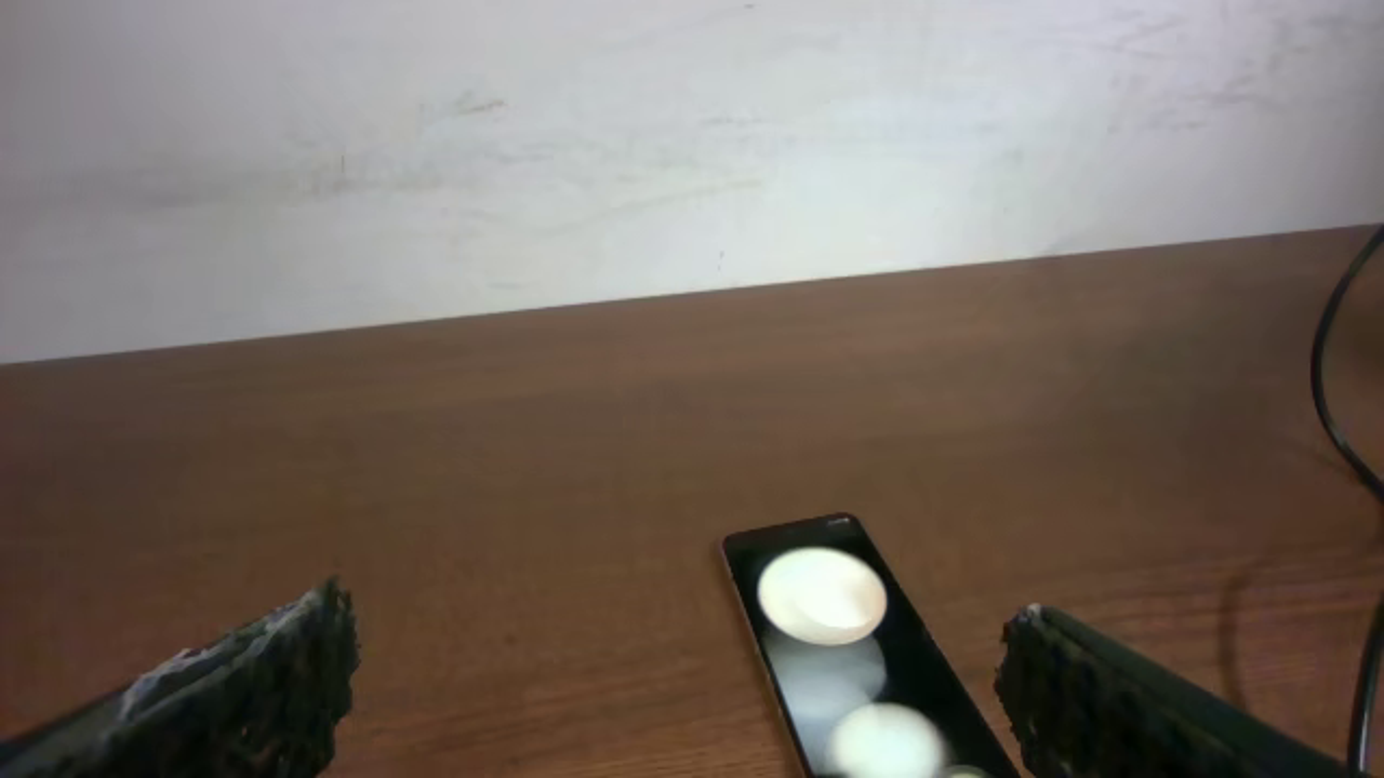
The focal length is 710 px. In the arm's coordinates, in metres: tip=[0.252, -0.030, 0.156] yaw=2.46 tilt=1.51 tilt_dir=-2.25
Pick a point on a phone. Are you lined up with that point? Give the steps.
Phone: at (881, 716)
Going straight down, the gripper lands: below the image
Gap right in the image ≈ 0.061 m
Gap up in the image ≈ 0.098 m
Image right, in the arm's axes = (cos(yaw), sin(yaw)) = (cos(2.46), sin(2.46)) = (-0.777, 0.630)
Image up, in the arm's axes = (-sin(yaw), cos(yaw)) = (-0.630, -0.777)
Move = gap right × image right + gap up × image up = 0.061 × (-0.777, 0.630) + 0.098 × (-0.630, -0.777) = (-0.109, -0.038) m
Target = tip + move = (0.252, -0.030) + (-0.109, -0.038) = (0.143, -0.068) m
Distance to move = √((-0.109)² + (-0.038)²) = 0.115 m
Lined up (within 0.02 m)? 0.115 ≥ 0.02, so no
